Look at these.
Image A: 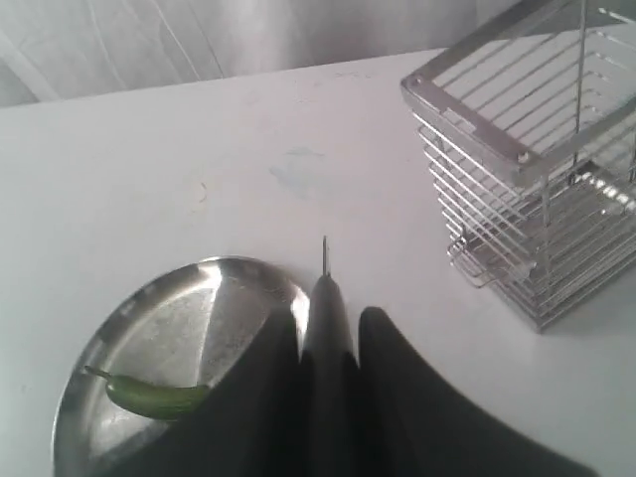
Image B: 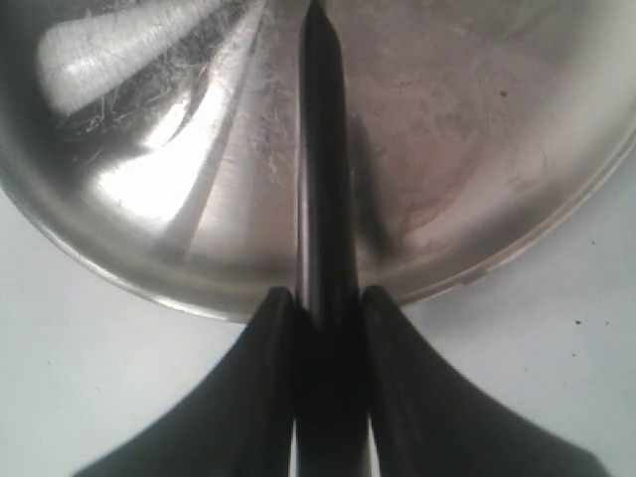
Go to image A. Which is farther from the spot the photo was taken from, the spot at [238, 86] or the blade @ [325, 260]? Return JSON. {"estimate": "spot at [238, 86]"}
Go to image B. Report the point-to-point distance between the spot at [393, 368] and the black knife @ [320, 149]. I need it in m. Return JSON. {"estimate_m": 0.055}
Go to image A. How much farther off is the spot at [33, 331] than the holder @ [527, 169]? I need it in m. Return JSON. {"estimate_m": 0.307}
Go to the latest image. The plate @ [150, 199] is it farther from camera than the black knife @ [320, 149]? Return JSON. {"estimate": true}
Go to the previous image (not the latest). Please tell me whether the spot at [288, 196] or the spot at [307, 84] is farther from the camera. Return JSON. {"estimate": "spot at [307, 84]"}
